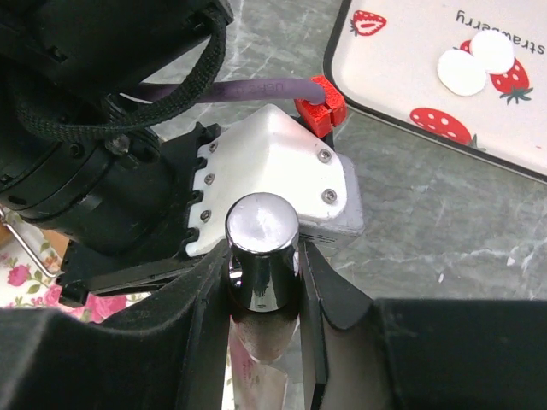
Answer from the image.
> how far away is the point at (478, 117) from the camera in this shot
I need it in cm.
37.0 centimeters
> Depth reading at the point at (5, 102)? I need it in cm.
11.7 centimeters
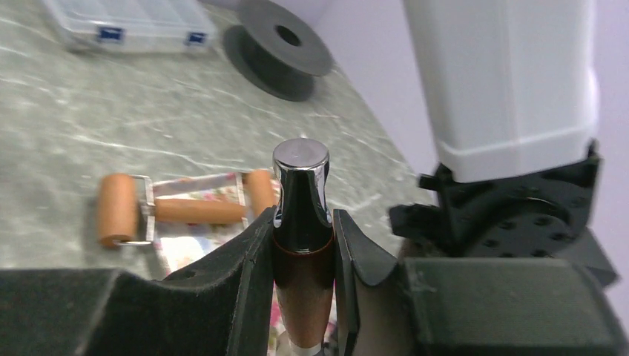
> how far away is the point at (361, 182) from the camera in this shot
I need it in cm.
56.5 centimeters
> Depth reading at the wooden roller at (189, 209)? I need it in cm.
31.2 centimeters
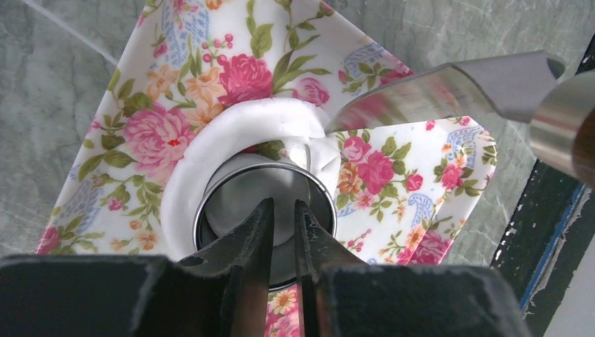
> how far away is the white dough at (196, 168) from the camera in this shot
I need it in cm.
14.3 centimeters
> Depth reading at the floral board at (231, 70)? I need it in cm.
14.1 centimeters
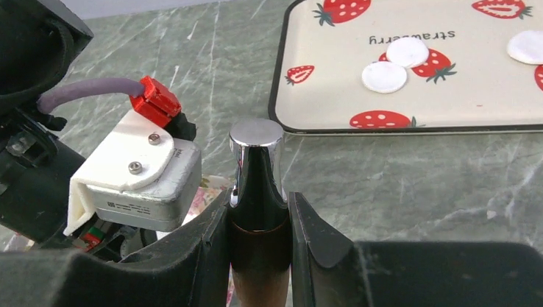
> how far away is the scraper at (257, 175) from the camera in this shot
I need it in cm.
10.1 centimeters
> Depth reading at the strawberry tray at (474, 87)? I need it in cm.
36.2 centimeters
